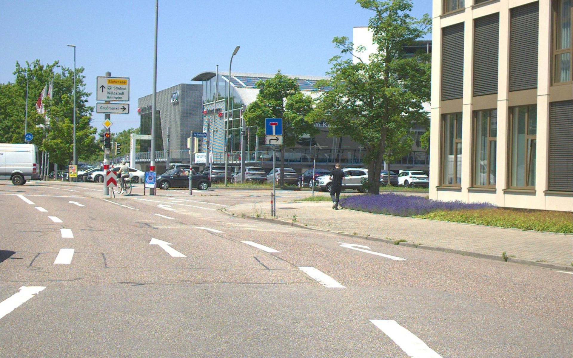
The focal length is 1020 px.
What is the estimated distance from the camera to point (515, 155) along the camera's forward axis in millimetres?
36968

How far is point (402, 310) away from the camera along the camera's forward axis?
1063 cm

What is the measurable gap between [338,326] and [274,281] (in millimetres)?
4007

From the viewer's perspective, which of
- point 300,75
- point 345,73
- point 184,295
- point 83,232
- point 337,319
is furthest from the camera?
point 300,75

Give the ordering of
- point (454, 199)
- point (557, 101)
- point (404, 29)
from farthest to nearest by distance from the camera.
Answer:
point (404, 29)
point (454, 199)
point (557, 101)

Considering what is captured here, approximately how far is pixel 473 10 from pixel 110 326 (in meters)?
33.3

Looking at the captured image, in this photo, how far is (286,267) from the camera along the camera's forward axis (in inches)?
597

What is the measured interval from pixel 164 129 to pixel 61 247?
37596 mm

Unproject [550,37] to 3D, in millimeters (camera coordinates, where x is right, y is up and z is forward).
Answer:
(9035, 4655, 34773)

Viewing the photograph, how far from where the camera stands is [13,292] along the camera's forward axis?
11.4 metres

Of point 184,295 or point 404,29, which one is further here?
point 404,29

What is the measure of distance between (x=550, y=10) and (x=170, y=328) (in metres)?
28.5

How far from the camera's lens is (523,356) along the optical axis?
317 inches

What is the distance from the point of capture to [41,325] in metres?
9.06

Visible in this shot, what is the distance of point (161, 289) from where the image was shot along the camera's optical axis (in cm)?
1193

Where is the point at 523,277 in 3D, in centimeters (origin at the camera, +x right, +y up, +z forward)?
(350, -148, 1494)

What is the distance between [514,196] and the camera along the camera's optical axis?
121 feet

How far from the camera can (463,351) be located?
8.16 m

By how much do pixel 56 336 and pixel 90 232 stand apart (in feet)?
43.1

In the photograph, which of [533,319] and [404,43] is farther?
[404,43]

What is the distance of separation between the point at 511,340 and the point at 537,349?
0.41 m

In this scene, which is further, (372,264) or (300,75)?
(300,75)

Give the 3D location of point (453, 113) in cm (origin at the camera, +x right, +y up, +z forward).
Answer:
(696, 252, 4213)
